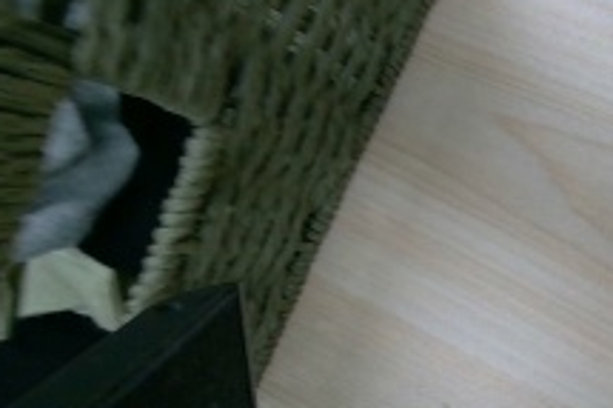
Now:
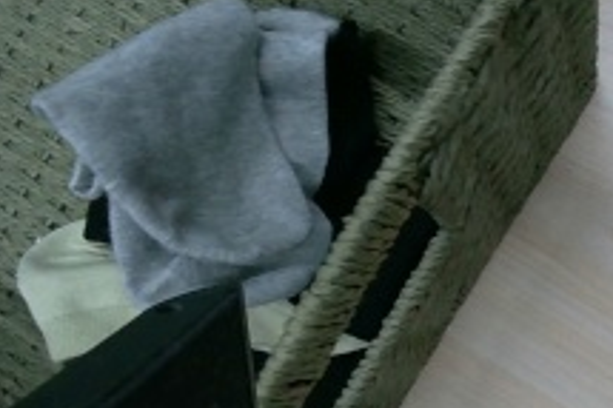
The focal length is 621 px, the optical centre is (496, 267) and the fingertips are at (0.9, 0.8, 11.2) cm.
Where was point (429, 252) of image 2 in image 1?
[187, 160]
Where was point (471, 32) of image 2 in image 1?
out of view
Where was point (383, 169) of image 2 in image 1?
out of view
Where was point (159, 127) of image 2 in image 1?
out of view
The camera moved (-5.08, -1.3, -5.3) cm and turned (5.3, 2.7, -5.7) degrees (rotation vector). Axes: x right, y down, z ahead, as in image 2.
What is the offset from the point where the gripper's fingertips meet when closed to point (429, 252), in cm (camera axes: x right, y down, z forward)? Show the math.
In image 1: (187, 160)
Lens distortion: small
Corrected for the turn = (187, 160) rotated by (-5.3, -2.7, 5.7) degrees = (164, 185)
Parallax in x = 164 - 429 = -265 px
Pixels from centre = 164 - 496 = -332 px
Depth = (focal length · move right - pixels from centre · move ahead) / parallax = (621 · (-5.08) - (-332) · (-5.3)) / (-265) = (-3154.68 - 1759.6) / (-265) = -4914.28 / (-265) = 18.5 cm
Right of the camera = (x - centre x) · depth / focal length = (429 - 496) · 18.5 / 621 = -2.0 cm
Down from the camera = (y - centre y) · depth / focal length = (252 - 267) · 18.5 / 621 = -0.4 cm
Offset = (right, down, depth) - fingertips = (-2.0, -0.4, 18.5) - (0.9, 0.8, 11.2) = (-2.9, -1.2, 7.3) cm
Would closing now pinch that exact spot? no
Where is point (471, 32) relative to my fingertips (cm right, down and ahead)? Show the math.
In image 1: out of view, so can't triangulate
Estimated depth ≈ 13.6 cm
Right of the camera = (x - centre x) · depth / focal length = (471 - 496) · 13.6 / 621 = -0.5 cm
Down from the camera = (y - centre y) · depth / focal length = (32 - 267) · 13.6 / 621 = -5.1 cm
Offset = (right, down, depth) - fingertips = (-0.5, -5.1, 13.6) - (0.9, 0.8, 11.2) = (-1.4, -5.9, 2.4) cm
Would closing now pinch that exact spot? no
